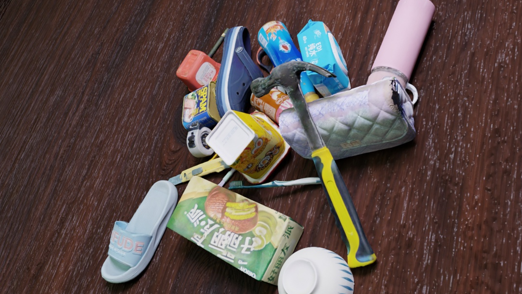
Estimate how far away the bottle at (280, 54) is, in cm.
89.6
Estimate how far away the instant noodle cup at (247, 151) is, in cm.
81.8
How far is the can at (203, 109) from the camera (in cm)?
101.6
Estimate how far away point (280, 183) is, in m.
0.79
